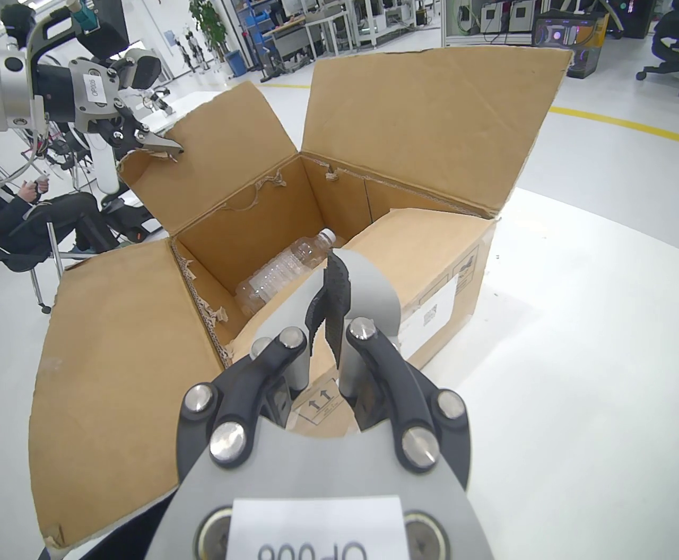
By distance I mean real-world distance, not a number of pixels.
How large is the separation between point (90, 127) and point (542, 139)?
2.026 meters

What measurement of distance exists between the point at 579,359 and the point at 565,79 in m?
2.698

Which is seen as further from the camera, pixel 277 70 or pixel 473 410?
pixel 277 70

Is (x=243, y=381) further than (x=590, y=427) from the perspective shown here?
No

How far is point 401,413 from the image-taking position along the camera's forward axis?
0.062 m

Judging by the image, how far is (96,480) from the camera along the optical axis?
0.429ft

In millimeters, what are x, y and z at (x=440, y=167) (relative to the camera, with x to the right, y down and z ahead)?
(105, -98, 239)

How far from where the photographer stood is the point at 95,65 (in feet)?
0.859

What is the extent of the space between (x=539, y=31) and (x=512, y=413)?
299.2cm

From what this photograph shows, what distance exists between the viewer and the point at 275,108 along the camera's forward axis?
323.6cm

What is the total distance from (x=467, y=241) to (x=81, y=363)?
312 mm

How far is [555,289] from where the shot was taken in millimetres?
300

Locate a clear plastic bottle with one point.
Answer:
(281, 267)

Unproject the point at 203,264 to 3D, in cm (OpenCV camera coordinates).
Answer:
(-19.1, -0.8, 38.4)

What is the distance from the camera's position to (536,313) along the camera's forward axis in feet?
0.952

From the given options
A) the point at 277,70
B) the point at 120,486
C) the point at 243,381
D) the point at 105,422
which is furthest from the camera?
the point at 277,70

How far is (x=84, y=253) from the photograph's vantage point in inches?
70.08

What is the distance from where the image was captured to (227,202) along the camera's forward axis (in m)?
0.371
